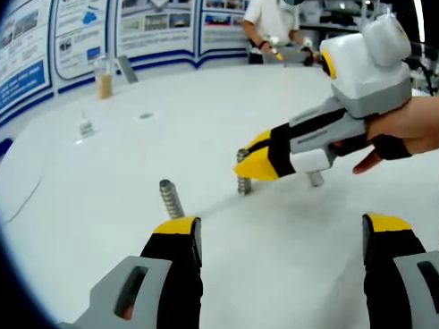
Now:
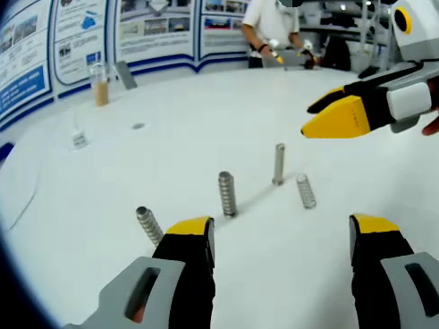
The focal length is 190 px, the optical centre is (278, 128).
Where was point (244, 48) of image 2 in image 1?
[244, 45]
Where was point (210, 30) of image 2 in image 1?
[210, 27]
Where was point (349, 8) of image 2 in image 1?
[348, 7]
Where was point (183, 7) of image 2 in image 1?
[184, 3]
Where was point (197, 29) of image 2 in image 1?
[197, 25]
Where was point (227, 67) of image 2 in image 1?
[227, 63]
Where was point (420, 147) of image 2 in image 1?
hidden
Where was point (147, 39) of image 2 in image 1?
[147, 35]
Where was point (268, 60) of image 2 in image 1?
[268, 56]
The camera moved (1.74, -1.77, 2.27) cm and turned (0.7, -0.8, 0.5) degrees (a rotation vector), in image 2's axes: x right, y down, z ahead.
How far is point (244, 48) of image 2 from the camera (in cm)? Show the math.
Same point in image 1: (244, 45)
Lens distortion: too large to triangulate
Estimated depth ≈ 247.8 cm
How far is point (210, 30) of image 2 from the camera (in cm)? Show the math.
Same point in image 1: (210, 27)
Lens distortion: too large to triangulate
Estimated depth ≈ 200.7 cm
